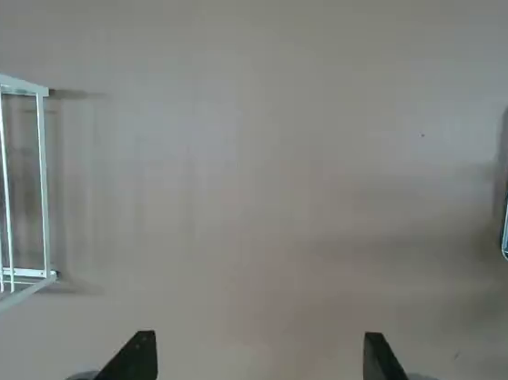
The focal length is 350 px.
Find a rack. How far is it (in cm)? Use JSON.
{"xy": [13, 282], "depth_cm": 56.2}
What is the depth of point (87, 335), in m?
0.617
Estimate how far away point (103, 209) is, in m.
0.581
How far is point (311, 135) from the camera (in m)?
0.564
